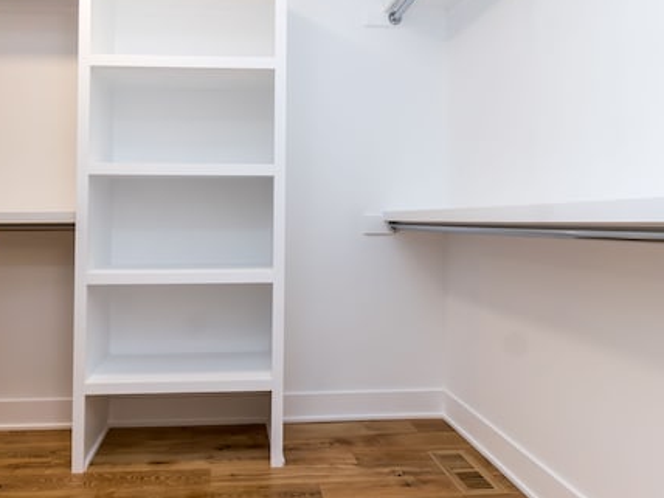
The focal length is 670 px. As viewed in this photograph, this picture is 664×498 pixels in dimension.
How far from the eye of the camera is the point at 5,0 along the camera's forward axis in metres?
2.56

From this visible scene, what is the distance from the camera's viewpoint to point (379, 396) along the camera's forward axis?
8.88 feet

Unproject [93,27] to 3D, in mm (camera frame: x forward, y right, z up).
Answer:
(2228, -767, 719)

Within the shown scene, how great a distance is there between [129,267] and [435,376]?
1258 mm

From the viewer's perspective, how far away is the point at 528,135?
1.91m

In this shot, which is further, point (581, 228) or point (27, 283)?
point (27, 283)

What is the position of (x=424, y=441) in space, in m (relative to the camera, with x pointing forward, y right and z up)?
(2.41, 0.33, -0.69)

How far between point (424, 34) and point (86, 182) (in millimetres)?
1404

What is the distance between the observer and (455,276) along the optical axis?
260cm

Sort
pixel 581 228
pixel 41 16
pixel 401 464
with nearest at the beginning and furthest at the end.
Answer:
pixel 581 228, pixel 401 464, pixel 41 16

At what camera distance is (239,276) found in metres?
2.22

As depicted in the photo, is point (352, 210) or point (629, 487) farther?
point (352, 210)

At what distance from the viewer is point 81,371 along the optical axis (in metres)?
2.19

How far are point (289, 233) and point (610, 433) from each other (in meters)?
1.48

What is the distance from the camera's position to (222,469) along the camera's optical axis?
7.17 ft

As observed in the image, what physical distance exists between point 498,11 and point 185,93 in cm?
121

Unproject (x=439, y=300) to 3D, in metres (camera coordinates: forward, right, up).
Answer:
(2.72, 0.44, -0.21)

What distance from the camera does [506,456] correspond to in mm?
2061

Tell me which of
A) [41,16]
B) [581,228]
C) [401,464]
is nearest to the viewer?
[581,228]

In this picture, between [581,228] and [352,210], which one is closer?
[581,228]

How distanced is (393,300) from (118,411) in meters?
1.14

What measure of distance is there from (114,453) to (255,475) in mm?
534

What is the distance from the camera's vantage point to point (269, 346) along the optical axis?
2.66 metres
